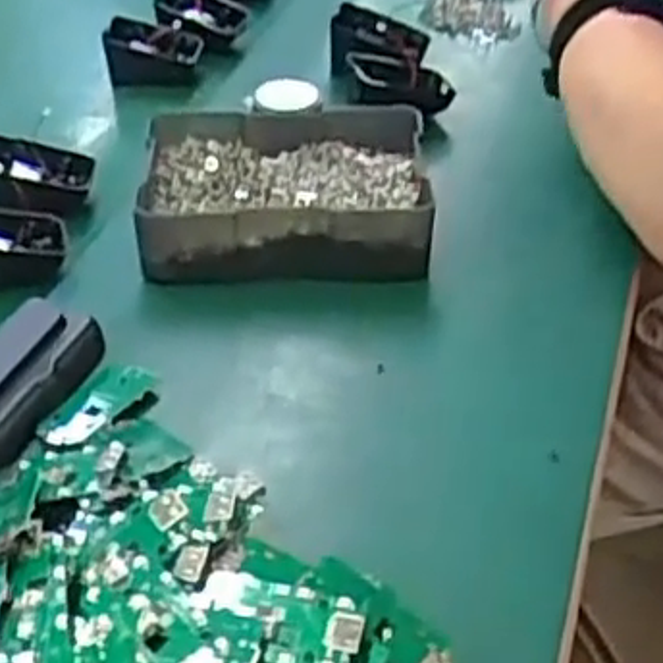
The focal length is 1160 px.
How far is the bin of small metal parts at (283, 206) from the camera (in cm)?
66.3
